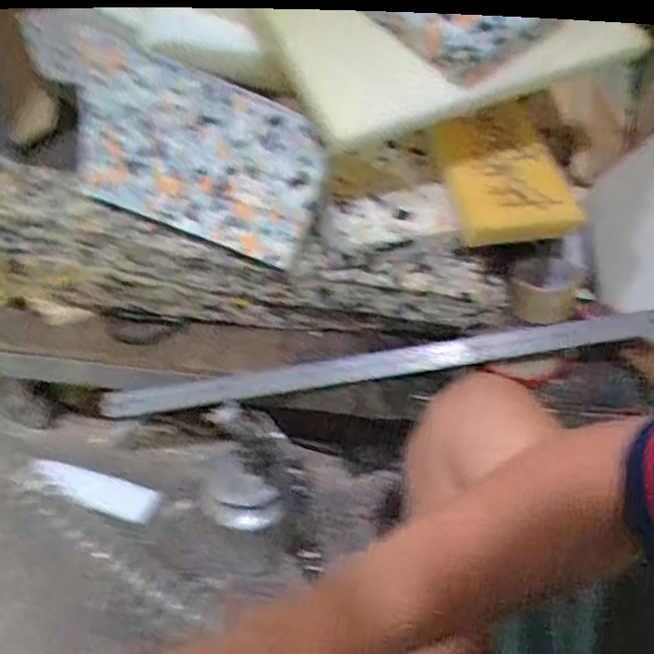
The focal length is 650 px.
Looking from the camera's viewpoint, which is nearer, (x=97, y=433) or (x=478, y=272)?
(x=478, y=272)

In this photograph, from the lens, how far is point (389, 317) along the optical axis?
31.21 inches

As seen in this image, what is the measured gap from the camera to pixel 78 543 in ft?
2.452

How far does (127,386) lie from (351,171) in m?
0.386

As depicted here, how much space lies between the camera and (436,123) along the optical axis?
851 mm

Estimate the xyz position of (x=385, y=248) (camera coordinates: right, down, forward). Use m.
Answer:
(0.069, -0.091, 0.756)

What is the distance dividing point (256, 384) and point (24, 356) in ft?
1.012

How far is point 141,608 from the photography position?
70.2 centimetres

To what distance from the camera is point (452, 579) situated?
296 mm

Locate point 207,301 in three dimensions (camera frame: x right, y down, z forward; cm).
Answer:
(-15.1, -3.2, 81.4)

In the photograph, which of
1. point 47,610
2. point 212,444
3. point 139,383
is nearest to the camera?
point 47,610

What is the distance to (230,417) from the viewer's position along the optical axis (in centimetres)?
68.2

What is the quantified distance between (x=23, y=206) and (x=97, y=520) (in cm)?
39.1

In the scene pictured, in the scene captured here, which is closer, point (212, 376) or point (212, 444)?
point (212, 376)

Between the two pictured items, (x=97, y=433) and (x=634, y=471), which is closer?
(x=634, y=471)

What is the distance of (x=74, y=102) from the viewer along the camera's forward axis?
76.6cm

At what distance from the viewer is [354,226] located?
741mm

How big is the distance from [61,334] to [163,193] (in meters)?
0.245

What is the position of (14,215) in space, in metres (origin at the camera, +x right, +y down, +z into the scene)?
(-0.378, -0.135, 0.781)

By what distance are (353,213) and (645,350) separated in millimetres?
376

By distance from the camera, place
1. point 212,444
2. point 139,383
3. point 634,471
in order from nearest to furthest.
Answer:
1. point 634,471
2. point 139,383
3. point 212,444

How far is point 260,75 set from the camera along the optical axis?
30.22 inches

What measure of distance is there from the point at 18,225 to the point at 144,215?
154mm
